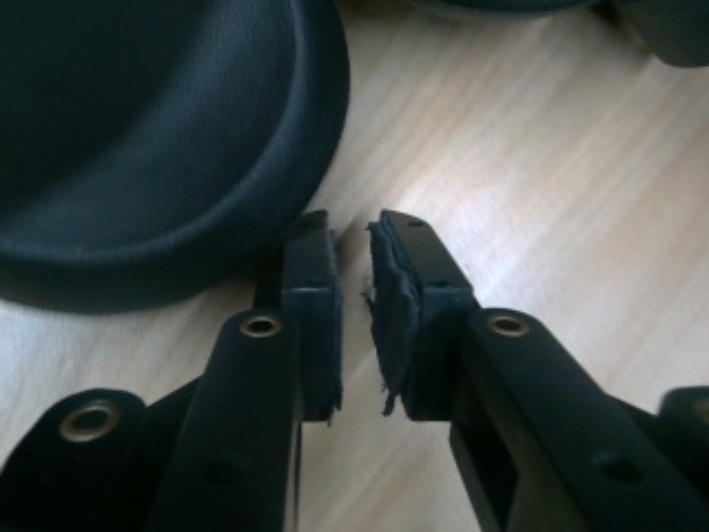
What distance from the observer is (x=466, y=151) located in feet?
0.385

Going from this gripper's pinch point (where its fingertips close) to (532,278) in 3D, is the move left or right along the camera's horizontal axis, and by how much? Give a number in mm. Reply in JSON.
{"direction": "right", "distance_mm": 45}

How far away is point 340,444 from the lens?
109 mm

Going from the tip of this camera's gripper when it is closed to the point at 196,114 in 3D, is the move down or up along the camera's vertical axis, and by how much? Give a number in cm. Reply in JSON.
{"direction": "up", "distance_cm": 2.4}

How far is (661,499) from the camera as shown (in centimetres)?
4.8

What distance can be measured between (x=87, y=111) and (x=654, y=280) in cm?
13.2

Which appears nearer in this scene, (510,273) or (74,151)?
(74,151)

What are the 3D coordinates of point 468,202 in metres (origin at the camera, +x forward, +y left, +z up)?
(0.116, -0.027, 0.015)

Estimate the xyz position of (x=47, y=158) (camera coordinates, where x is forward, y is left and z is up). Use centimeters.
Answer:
(8.5, 5.7, 2.0)

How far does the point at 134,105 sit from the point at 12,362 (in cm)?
6.3

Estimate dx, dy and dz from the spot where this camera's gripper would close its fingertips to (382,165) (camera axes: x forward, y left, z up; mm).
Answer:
(7, -9, 19)

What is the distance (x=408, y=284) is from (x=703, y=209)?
0.297ft

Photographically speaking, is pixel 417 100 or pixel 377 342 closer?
pixel 377 342

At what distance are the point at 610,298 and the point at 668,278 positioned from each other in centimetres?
1.6

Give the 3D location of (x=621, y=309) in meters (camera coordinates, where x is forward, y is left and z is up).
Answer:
(0.119, -0.064, -0.010)

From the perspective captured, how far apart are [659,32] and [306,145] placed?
3.11 inches

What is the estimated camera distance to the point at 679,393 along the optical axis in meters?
0.064

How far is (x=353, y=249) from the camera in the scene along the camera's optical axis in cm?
10.8

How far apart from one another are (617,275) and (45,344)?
134 mm

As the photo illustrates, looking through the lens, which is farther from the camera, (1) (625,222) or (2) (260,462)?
(1) (625,222)

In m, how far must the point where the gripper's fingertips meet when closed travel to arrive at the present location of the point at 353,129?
0.028

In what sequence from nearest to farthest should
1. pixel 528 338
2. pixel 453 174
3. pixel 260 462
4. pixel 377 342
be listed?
pixel 260 462
pixel 528 338
pixel 377 342
pixel 453 174

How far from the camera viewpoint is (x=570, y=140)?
12.1 cm

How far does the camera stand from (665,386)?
120 millimetres

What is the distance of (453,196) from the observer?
11.6 cm

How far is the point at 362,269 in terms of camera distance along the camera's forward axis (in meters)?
0.102

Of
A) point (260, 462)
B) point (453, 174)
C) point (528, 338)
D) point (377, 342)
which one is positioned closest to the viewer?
point (260, 462)
